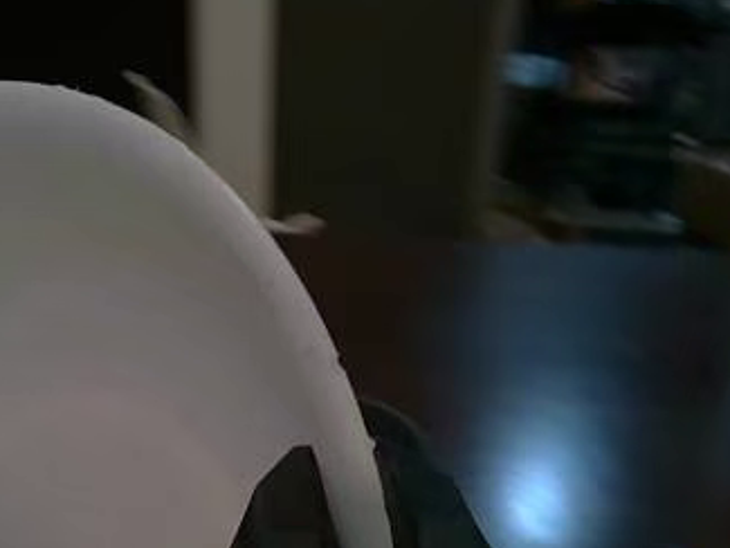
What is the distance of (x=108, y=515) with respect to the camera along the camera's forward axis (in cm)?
13.0

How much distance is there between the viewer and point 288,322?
0.292ft

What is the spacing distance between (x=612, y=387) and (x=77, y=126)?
0.457 meters

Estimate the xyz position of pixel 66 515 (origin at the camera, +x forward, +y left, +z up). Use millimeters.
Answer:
(133, 46, -37)

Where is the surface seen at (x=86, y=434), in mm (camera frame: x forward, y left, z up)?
(134, 43, -24)

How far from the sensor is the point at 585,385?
52.3 centimetres

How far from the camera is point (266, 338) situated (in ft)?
0.304

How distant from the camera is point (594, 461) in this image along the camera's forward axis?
0.444m

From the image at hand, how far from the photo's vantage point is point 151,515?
12.7 centimetres

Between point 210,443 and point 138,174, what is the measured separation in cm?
4.0

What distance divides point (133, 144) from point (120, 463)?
2.11 inches

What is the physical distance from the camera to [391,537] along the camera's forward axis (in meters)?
0.082

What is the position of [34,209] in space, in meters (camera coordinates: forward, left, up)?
(0.121, 0.045, 0.009)

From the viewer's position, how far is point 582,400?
505 millimetres

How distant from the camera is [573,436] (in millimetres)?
467

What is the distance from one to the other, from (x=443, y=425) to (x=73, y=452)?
0.350 m
